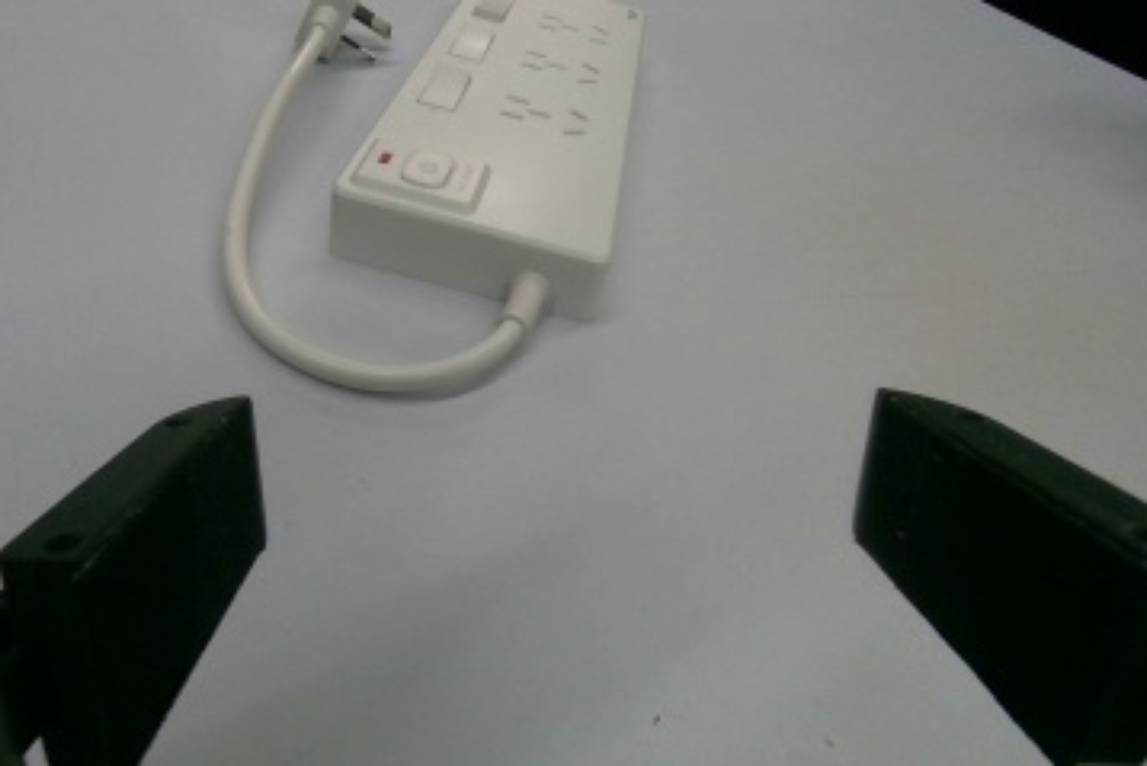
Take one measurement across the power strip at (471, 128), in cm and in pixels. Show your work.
Actual size ≈ 8.2 cm
Endpoints: (389, 107), (618, 166)
Size in pixels = √((618 - 389)² + (166 - 107)²) = 236 px
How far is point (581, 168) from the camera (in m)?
0.237
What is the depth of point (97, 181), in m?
0.229
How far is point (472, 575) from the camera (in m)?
0.159
